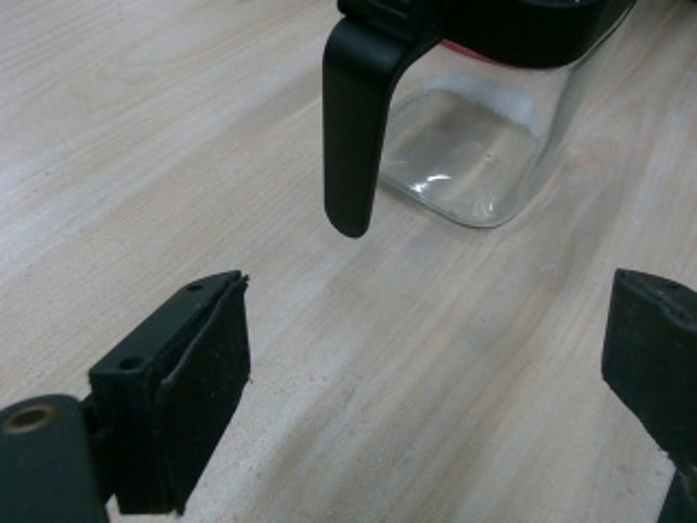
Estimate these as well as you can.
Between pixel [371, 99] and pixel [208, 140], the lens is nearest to pixel [371, 99].
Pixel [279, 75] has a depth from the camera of 21.5 cm.
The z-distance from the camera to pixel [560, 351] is 13.7 cm.
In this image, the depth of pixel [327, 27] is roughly 23.7 cm.
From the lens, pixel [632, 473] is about 11.8 cm away.
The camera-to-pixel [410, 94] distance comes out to 20.5 cm.
